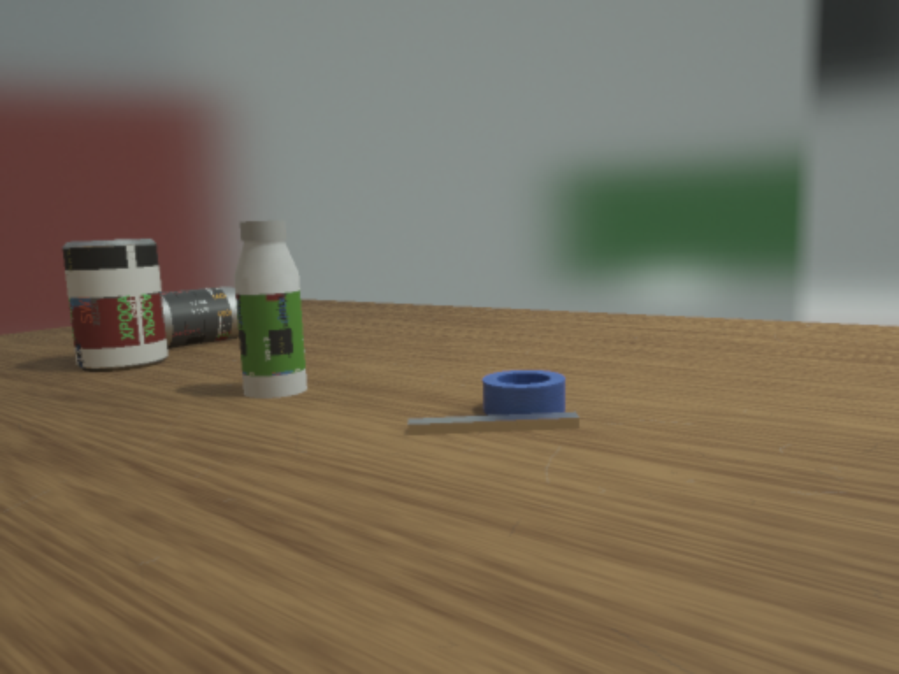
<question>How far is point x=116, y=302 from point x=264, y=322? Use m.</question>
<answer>0.196 meters</answer>
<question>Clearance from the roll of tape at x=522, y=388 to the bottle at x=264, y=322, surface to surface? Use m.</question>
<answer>0.138 meters</answer>
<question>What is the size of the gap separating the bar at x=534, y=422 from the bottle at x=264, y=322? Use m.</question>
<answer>0.127 meters</answer>
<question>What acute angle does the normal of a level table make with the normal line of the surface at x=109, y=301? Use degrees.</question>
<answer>90 degrees</answer>
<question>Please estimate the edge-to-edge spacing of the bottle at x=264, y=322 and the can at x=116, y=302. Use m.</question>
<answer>0.156 meters</answer>
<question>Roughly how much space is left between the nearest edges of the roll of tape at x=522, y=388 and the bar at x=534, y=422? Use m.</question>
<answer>0.008 meters</answer>
